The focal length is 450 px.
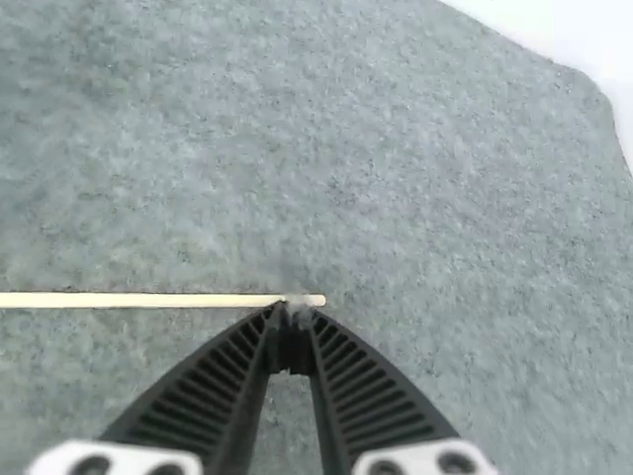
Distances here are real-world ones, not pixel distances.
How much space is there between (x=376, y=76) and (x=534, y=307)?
18.4cm

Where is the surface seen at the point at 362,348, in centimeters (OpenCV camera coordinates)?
(1.2, 2.8, 10.9)

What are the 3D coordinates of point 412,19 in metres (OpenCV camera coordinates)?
(0.082, -0.175, 0.367)

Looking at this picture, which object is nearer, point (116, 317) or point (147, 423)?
point (147, 423)

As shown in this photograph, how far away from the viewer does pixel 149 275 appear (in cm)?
19.1

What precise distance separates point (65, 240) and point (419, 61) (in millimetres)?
278

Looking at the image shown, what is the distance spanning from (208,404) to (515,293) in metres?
0.236

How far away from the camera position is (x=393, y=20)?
35.4cm

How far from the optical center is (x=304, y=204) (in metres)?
0.237

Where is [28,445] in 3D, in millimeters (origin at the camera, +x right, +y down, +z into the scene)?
(-96, 71, 151)

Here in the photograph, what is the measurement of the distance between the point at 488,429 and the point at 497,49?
0.331 m

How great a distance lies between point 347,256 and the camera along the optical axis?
23.4 centimetres

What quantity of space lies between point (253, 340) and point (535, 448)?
0.633ft

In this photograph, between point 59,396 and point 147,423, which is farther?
point 59,396

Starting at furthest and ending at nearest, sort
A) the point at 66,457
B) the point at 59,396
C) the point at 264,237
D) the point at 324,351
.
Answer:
the point at 264,237, the point at 59,396, the point at 324,351, the point at 66,457

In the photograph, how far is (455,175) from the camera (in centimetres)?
30.2

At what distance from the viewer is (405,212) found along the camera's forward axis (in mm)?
266

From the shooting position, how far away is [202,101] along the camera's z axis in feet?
0.788

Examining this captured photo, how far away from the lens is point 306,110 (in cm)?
26.9

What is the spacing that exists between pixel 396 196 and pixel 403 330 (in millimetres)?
82

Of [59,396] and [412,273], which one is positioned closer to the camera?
[59,396]

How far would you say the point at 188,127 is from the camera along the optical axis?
22.9 cm

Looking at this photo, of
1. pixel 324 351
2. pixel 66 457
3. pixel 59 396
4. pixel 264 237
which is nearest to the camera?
pixel 66 457
